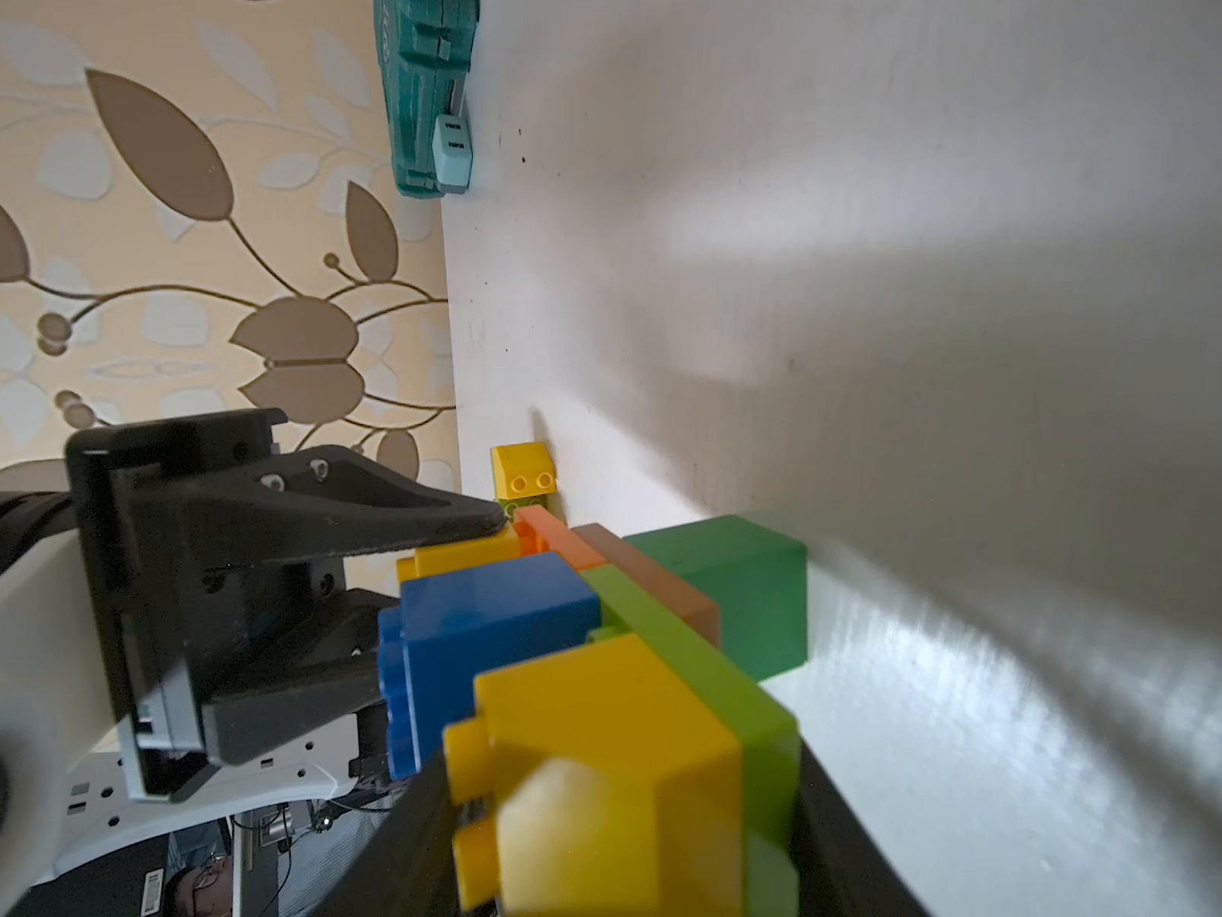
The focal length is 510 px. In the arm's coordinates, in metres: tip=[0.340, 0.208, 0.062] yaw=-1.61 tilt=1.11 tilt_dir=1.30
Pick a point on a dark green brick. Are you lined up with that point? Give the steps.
Dark green brick: pixel (737, 587)
Going straight down, the gripper lands at: (842, 649)
Error right in the image: about -0.016 m
Error up in the image: about 0.011 m
Image right, in the arm's axes = (cos(yaw), sin(yaw)) = (cos(-1.61), sin(-1.61)) = (-0.039, -0.999)
Image up, in the arm's axes = (-sin(yaw), cos(yaw)) = (0.999, -0.039)
Move = error right * image right + error up * image up = -0.016 * (-0.039, -0.999) + 0.011 * (0.999, -0.039) = (0.012, 0.016) m
Target = tip + move = (0.340, 0.208) + (0.012, 0.016) = (0.352, 0.224) m
Distance to move = sqrt(0.012^2 + 0.016^2) = 0.02000 m
Lined up (within 0.02 m)? 0.02000 >= 0.02, so no
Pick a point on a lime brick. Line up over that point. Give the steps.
Lime brick: pixel (697, 658)
Going straight down, the gripper lands at: (842, 649)
Error right in the image: about 0.013 m, ignoring height (the point only appears left of the landing spot because of the viewpoint)
Error up in the image: about 0.024 m
Image right, in the arm's axes = (cos(yaw), sin(yaw)) = (cos(-1.61), sin(-1.61)) = (-0.039, -0.999)
Image up, in the arm's axes = (-sin(yaw), cos(yaw)) = (0.999, -0.039)
Move = error right * image right + error up * image up = 0.013 * (-0.039, -0.999) + 0.024 * (0.999, -0.039) = (0.023, -0.014) m
Target = tip + move = (0.340, 0.208) + (0.023, -0.014) = (0.363, 0.194) m
Distance to move = sqrt(0.023^2 + (-0.014)^2) = 0.027 m
Lined up before moving (within 0.02 m)? 0.027 >= 0.02, so no
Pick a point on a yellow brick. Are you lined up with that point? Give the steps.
Yellow brick: pixel (601, 745)
Going straight down, the gripper lands at: (842, 649)
Error right in the image: about 0.021 m, ignoring height (the point only appears left of the landing spot because of the viewpoint)
Error up in the image: about 0.022 m, ignoring height (the point only appears below the landing spot because of the viewpoint)
Image right, in the arm's axes = (cos(yaw), sin(yaw)) = (cos(-1.61), sin(-1.61)) = (-0.039, -0.999)
Image up, in the arm's axes = (-sin(yaw), cos(yaw)) = (0.999, -0.039)
Move = error right * image right + error up * image up = 0.021 * (-0.039, -0.999) + 0.022 * (0.999, -0.039) = (0.021, -0.022) m
Target = tip + move = (0.340, 0.208) + (0.021, -0.022) = (0.361, 0.186) m
Distance to move = sqrt(0.021^2 + (-0.022)^2) = 0.030 m
Lined up (within 0.02 m)? 0.030 >= 0.02, so no
